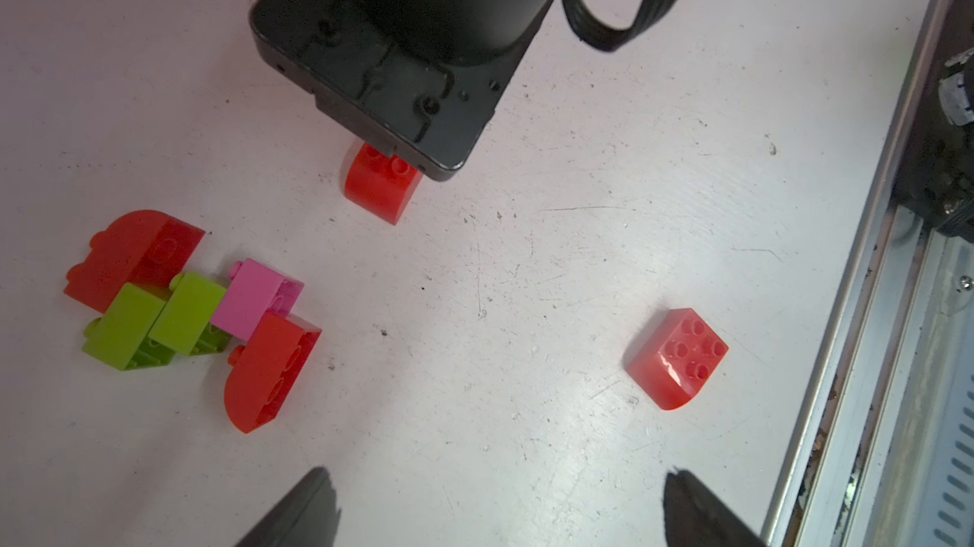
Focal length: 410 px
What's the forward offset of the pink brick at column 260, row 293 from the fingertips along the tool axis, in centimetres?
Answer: ~9.9 centimetres
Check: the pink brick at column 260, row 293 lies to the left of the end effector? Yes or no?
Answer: yes
